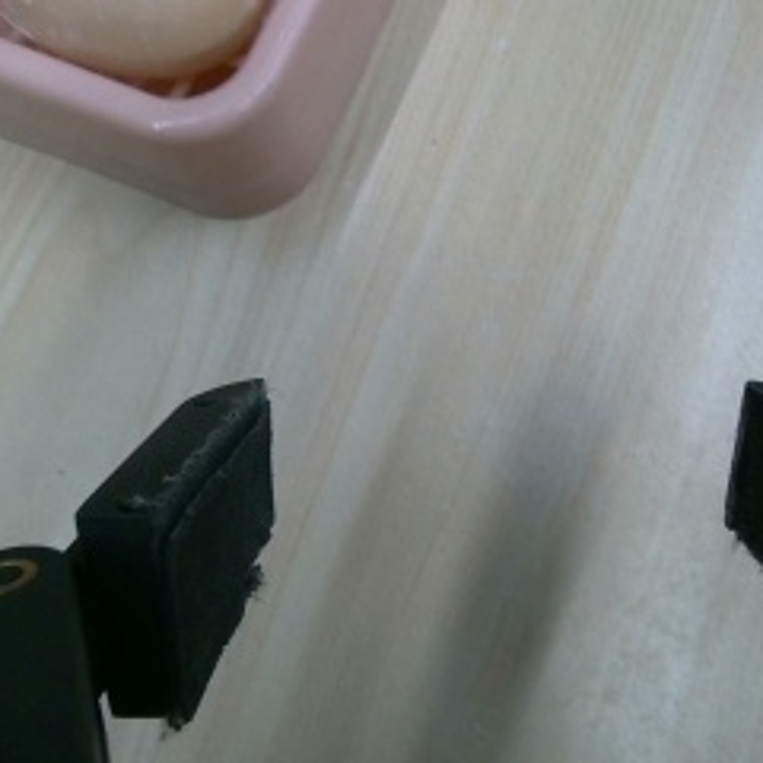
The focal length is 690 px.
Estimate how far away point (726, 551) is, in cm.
14.0
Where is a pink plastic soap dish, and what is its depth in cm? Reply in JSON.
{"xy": [214, 138], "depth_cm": 11.9}
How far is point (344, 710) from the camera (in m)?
0.134
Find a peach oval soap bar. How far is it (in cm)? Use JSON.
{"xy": [135, 39], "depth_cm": 11.7}
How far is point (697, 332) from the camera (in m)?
0.146
